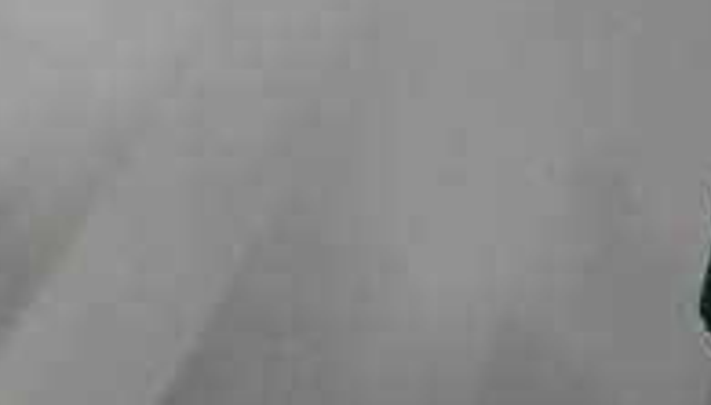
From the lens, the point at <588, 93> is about 15 cm away.
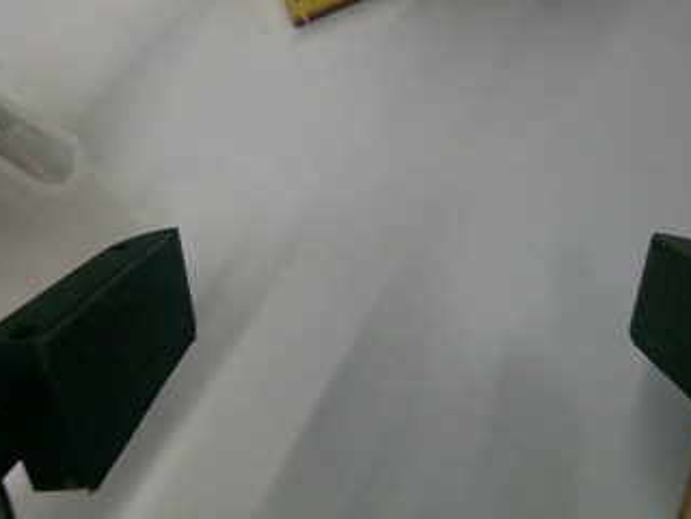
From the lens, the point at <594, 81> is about 16 cm away.
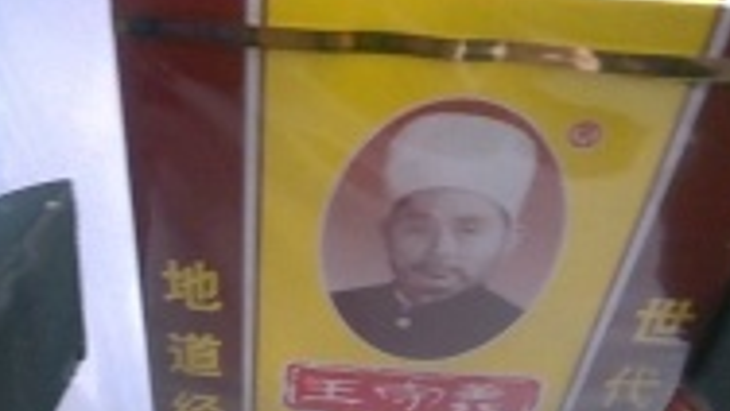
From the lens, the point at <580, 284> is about 8 cm away.
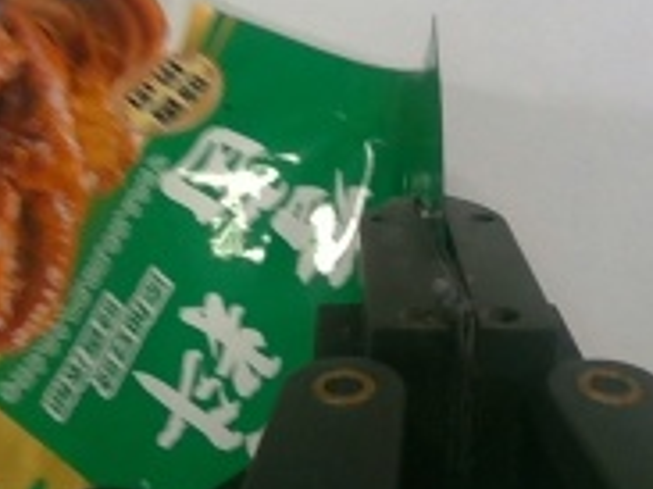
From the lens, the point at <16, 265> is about 18 cm away.
